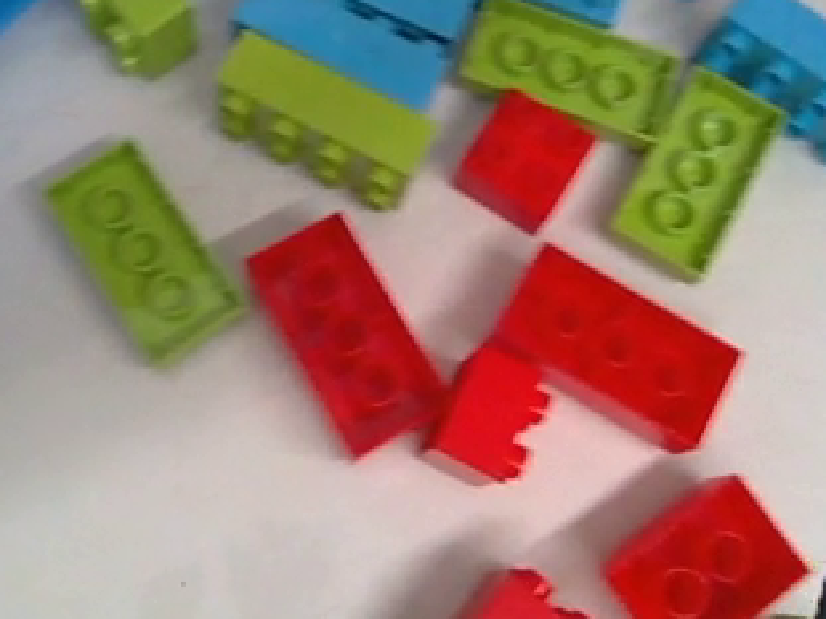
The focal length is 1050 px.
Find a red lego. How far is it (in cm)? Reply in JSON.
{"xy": [381, 391], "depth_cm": 28.6}
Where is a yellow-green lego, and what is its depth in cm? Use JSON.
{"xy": [357, 139], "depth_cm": 29.8}
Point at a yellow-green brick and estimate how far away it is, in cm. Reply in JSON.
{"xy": [173, 298], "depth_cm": 30.3}
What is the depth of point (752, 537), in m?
0.28
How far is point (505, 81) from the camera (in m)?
0.33
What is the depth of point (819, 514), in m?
0.30
